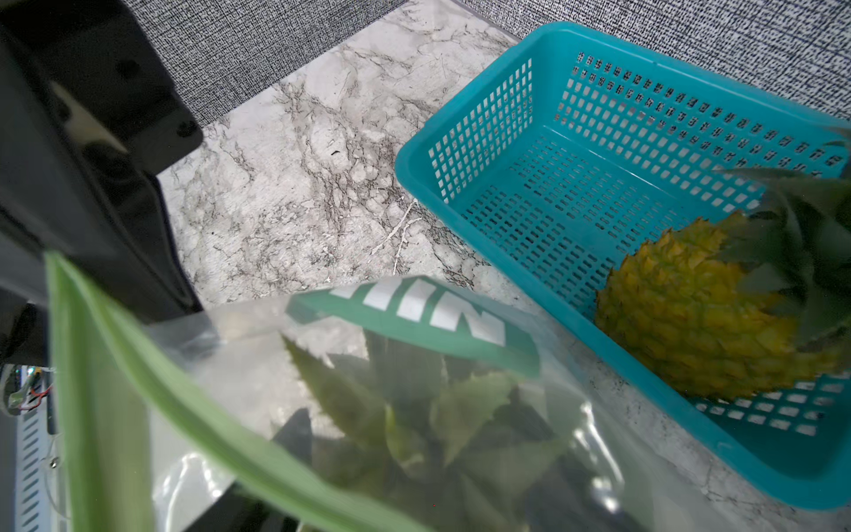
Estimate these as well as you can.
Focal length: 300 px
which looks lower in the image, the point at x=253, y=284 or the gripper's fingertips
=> the gripper's fingertips
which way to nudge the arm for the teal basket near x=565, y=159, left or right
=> right
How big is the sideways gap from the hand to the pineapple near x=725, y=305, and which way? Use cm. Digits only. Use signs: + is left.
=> -17.0
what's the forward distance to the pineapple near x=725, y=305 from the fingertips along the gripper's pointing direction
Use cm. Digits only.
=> 7.5
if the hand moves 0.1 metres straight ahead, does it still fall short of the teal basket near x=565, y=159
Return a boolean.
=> true
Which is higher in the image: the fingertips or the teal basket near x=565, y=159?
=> the teal basket near x=565, y=159
